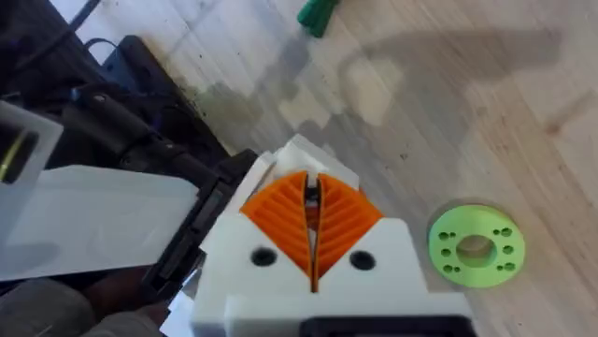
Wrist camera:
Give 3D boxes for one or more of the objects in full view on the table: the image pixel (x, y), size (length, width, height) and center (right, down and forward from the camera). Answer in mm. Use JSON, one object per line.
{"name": "green ring", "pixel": [507, 256], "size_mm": [88, 86, 20], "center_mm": [182, 78, 354]}

